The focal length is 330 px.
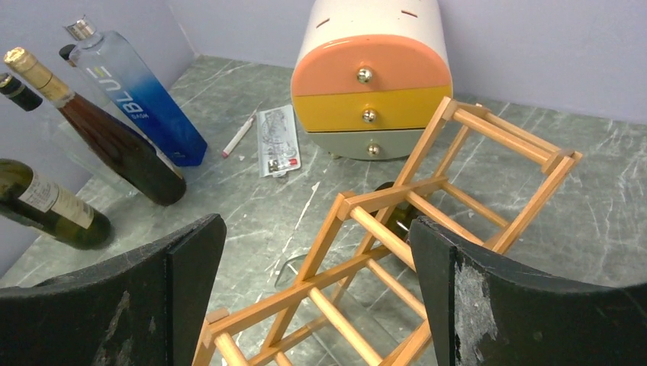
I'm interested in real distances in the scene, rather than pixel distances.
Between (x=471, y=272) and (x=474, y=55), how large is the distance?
0.594 metres

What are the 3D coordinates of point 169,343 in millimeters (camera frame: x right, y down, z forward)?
(-48, 49, 99)

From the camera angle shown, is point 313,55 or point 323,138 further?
point 323,138

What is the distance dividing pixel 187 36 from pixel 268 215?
23.76 inches

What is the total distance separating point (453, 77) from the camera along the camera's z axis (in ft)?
2.072

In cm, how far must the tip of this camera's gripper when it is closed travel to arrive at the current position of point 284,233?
42.3

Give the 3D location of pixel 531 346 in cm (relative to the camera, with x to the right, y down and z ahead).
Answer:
(3.8, 3.1, 6.2)

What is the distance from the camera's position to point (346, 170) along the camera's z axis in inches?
23.82

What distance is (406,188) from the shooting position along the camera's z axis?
370mm

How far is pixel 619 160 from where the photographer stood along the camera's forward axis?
0.516 metres

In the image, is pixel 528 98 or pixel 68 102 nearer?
pixel 68 102

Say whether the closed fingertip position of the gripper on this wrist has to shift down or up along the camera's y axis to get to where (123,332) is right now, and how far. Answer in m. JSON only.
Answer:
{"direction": "down", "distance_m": 0.017}

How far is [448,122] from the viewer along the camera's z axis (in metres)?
0.621

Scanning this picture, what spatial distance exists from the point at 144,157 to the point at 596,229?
2.310ft

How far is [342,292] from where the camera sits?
45.4cm

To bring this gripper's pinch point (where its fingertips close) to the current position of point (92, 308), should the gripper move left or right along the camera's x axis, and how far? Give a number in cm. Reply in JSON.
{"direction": "left", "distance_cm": 4.3}

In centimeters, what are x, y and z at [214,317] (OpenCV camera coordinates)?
(-9.2, 10.9, 26.3)

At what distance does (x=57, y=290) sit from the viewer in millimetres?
63

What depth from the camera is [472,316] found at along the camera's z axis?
85mm

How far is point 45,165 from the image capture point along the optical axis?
0.661 meters

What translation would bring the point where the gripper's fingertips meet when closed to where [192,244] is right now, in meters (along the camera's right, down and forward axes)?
(-0.042, 0.003, -0.034)

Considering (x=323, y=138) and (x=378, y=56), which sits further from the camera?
(x=323, y=138)

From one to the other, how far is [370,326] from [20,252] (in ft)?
2.333

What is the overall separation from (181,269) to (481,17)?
58.7 cm

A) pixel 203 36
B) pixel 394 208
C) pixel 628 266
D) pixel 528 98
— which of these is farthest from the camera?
pixel 203 36

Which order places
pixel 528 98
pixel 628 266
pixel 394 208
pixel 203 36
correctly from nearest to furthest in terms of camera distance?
pixel 394 208 → pixel 628 266 → pixel 528 98 → pixel 203 36

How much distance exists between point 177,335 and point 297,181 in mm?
511
